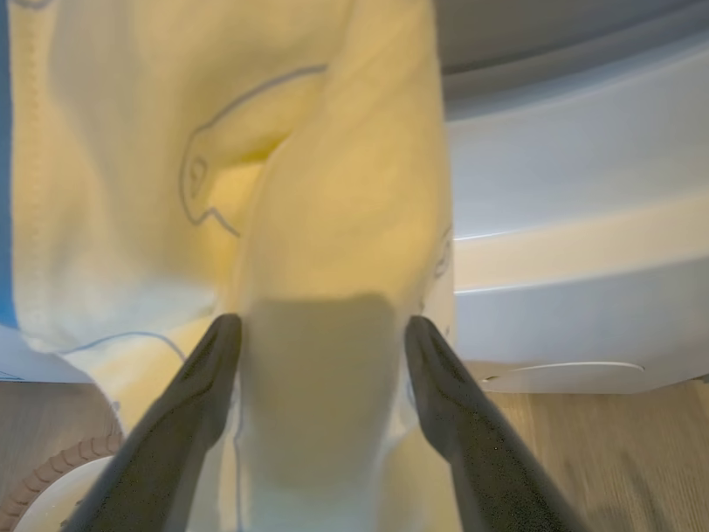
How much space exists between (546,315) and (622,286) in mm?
37

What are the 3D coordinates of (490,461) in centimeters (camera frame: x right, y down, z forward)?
(2.1, 3.1, 6.8)

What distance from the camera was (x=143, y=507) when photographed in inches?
2.33

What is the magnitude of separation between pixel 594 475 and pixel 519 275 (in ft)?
1.04

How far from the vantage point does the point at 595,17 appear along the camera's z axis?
0.292 ft

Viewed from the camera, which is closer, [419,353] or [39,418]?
[419,353]

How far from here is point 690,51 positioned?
98mm

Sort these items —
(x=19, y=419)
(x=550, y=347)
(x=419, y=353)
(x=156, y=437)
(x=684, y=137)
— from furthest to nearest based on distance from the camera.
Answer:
(x=19, y=419)
(x=550, y=347)
(x=684, y=137)
(x=419, y=353)
(x=156, y=437)

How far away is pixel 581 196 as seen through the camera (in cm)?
14.3

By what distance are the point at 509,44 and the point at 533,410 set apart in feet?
1.25

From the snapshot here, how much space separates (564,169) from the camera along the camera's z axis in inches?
5.22

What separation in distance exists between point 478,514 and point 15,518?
253mm

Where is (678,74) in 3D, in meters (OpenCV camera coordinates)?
(0.077, -0.045, 0.104)

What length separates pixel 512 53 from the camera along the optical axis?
9.7 centimetres

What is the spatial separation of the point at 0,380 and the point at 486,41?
0.47 metres

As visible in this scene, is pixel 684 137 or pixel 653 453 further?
pixel 653 453

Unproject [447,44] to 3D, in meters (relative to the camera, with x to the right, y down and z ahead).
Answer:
(0.020, -0.048, 0.093)

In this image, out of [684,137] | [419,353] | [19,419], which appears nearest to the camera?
[419,353]

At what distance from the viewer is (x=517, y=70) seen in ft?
0.33

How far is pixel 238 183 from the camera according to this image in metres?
0.12

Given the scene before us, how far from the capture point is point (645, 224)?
0.487 ft

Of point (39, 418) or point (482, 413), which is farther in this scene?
point (39, 418)

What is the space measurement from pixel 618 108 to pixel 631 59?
0.62 inches
